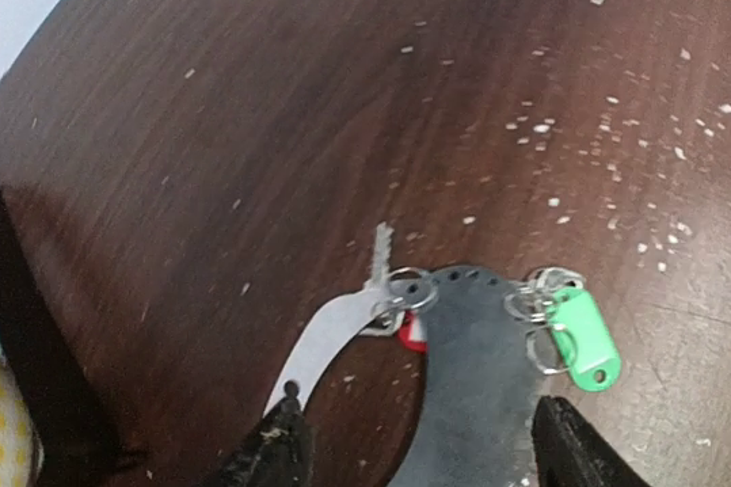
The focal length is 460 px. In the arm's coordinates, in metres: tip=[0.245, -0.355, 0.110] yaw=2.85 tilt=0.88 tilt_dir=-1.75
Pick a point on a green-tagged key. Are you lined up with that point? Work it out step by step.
Green-tagged key: pixel (578, 328)
Going straight down, the gripper lands at: (454, 402)
Gap right in the image ≈ 0.055 m
Gap up in the image ≈ 0.030 m
Image right, in the arm's axes = (cos(yaw), sin(yaw)) = (cos(2.85), sin(2.85)) = (-0.958, 0.287)
Image up, in the arm's axes = (-sin(yaw), cos(yaw)) = (-0.287, -0.958)
Move = gap right · image right + gap up · image up = 0.055 · (-0.958, 0.287) + 0.030 · (-0.287, -0.958) = (-0.061, -0.013) m
New position = tip + move = (0.245, -0.355) + (-0.061, -0.013) = (0.184, -0.368) m
Distance to move = √((-0.061)² + (-0.013)²) = 0.062 m
Lined up (within 0.02 m)? 0.062 ≥ 0.02, so no
